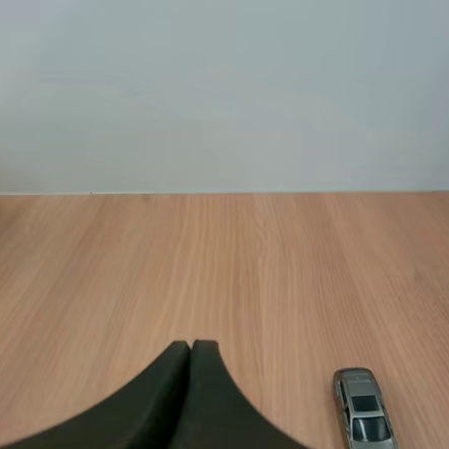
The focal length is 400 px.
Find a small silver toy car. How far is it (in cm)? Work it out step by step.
Position in the image: (365, 423)
Edges: (342, 431), (389, 421)
Size in pixels = √((389 − 342)² + (431 − 421)²) = 48 px
True size ≈ 2.6 cm
Distance from the camera = focal length × true size / size in pixels = 400 × 2.6 / 48 = 21.7 cm
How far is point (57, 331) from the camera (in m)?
0.298
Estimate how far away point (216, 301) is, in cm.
32.3
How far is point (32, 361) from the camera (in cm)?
27.5
